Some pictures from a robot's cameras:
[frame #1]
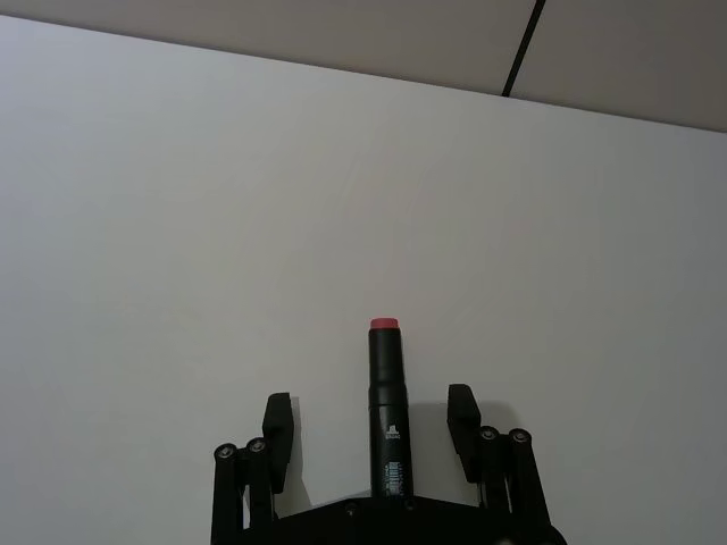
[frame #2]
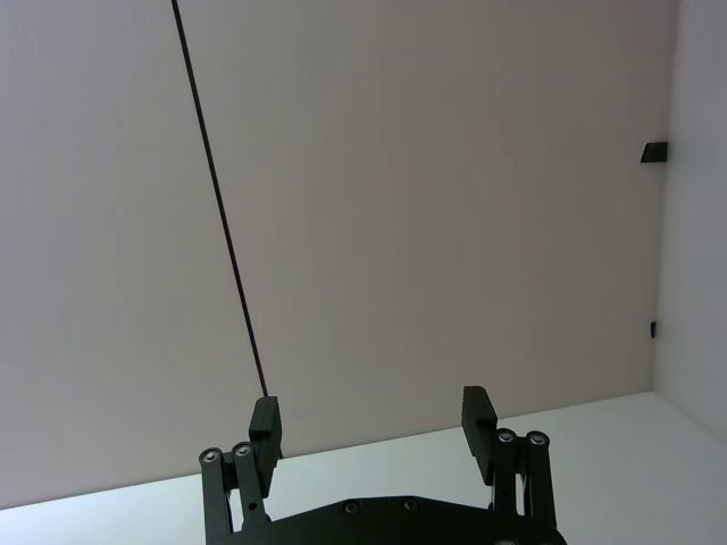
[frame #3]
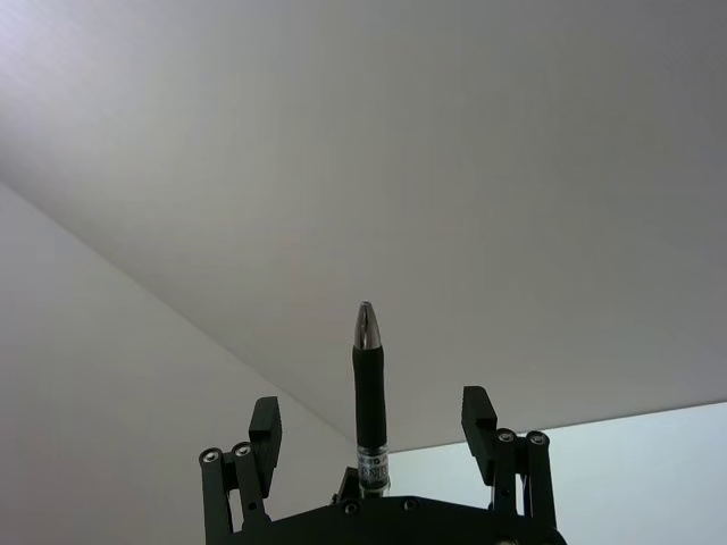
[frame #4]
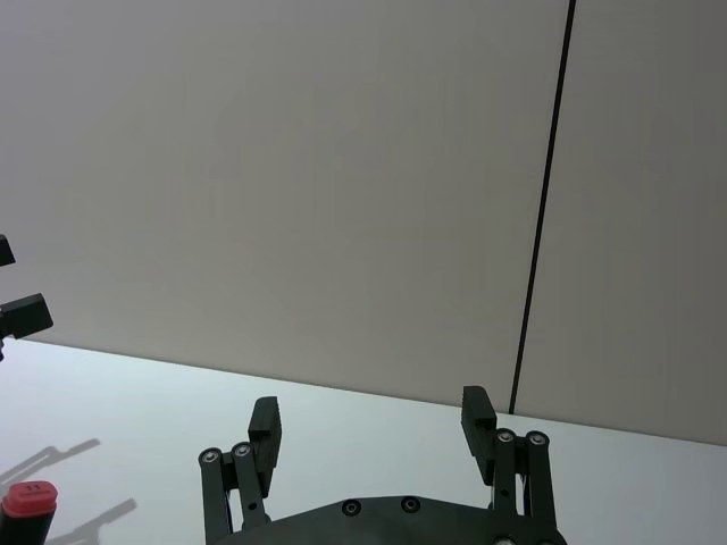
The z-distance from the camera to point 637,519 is 32.8 centimetres.
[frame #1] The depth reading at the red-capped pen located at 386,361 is 18.2 centimetres.
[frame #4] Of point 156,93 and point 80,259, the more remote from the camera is point 80,259.
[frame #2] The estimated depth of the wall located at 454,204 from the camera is 42.1 centimetres.
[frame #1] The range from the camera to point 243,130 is 26.1 centimetres.
